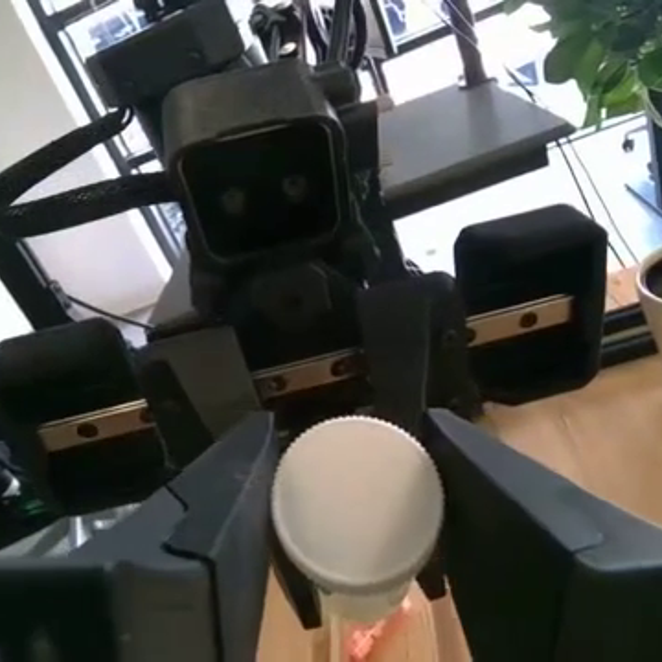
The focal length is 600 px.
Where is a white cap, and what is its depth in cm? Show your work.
Position in the image: (355, 484)
Endpoints: (293, 444), (418, 568)
Apparent size = √((418 - 293)² + (568 - 444)²) = 176 px
Physical size ≈ 2.6 cm
Distance from the camera = focal length × physical size / apparent size = 600 × 2.6 / 176 = 8.9 cm
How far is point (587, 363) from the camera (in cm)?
19.1
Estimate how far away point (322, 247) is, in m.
0.181
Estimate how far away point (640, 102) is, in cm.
43.9
